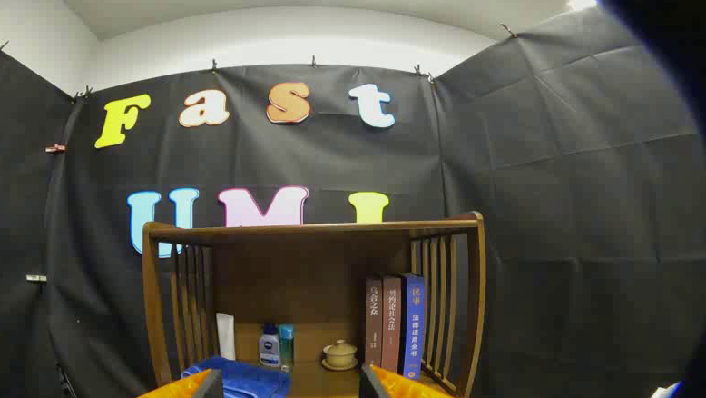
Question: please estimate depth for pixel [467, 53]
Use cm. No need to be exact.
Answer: 175

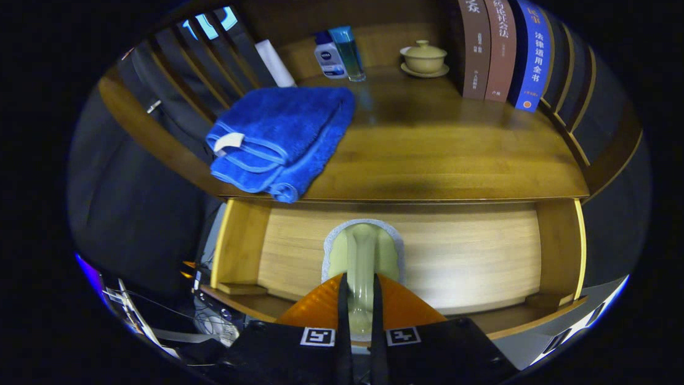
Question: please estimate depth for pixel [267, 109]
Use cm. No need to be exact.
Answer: 24

